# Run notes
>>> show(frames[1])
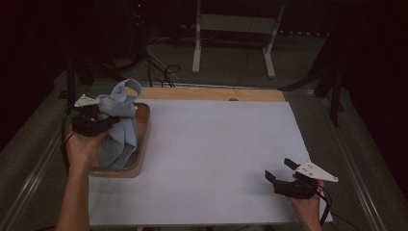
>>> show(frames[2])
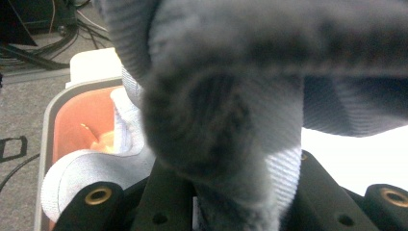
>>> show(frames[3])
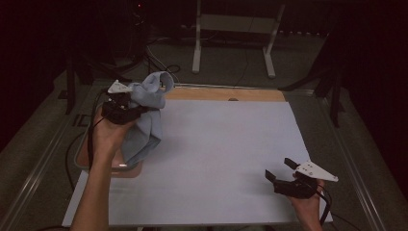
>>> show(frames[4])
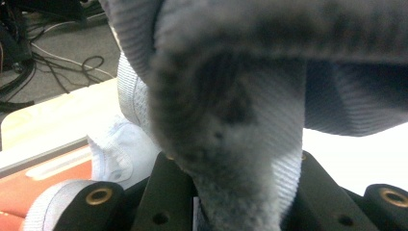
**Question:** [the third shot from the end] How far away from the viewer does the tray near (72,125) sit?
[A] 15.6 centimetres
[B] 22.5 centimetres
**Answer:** B

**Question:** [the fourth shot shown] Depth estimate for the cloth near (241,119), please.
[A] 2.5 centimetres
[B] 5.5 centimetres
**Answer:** B

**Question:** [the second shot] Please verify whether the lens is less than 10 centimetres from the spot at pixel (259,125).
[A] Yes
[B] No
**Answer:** A

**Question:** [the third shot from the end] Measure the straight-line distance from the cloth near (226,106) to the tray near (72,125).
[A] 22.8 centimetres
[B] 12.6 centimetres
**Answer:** A

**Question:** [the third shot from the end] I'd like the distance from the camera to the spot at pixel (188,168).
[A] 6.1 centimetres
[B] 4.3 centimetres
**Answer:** A

